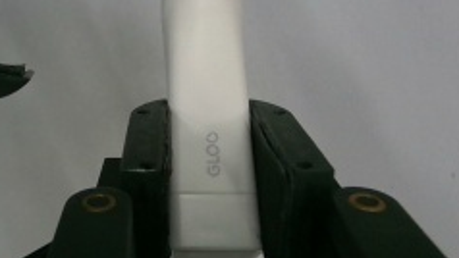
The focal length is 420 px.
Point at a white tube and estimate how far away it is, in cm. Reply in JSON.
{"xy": [213, 199], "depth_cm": 7.8}
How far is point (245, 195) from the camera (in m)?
0.079
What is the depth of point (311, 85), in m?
0.214
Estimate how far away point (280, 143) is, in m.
0.076
